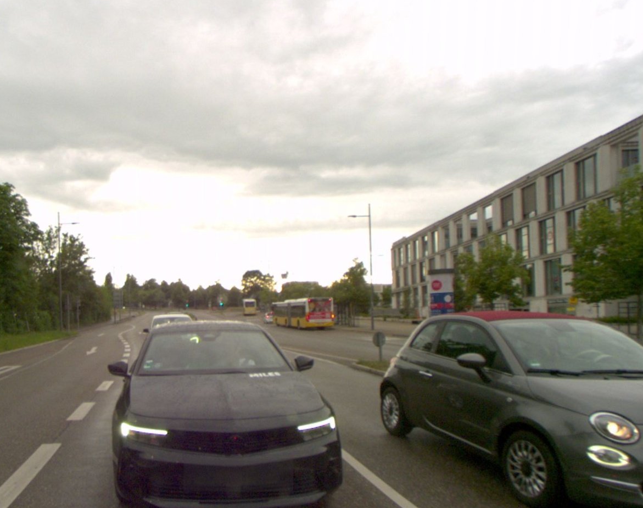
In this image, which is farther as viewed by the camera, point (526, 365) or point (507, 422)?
point (526, 365)

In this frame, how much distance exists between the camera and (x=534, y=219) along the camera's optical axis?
58549 millimetres

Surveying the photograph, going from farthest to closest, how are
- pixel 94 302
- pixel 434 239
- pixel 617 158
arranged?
pixel 434 239 → pixel 94 302 → pixel 617 158

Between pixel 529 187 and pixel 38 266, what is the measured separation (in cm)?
5188

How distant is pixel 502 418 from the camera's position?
456 cm

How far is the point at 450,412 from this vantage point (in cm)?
512

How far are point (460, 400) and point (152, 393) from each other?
2.83 meters

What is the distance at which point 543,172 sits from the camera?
57.4 m

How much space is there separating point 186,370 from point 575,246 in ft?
65.4

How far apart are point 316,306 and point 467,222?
32.8 m

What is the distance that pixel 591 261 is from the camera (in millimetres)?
22984

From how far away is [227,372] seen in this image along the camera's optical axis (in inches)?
210

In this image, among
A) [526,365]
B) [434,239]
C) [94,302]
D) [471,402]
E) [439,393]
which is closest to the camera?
[471,402]

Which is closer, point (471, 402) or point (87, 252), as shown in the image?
point (471, 402)

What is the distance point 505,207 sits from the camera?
6492 cm

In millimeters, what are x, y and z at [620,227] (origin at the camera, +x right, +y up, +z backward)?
(9746, 638, -21673)

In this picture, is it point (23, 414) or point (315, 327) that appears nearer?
point (23, 414)

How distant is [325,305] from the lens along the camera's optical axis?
47.9 meters

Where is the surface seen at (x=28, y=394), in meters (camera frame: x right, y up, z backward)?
(-6.52, -3.08, -9.65)

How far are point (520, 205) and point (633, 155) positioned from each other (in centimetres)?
1206

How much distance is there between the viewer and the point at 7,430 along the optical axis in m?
6.29

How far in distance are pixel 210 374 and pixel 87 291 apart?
200ft

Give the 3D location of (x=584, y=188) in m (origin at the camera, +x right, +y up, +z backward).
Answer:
(20.84, 5.02, -52.48)
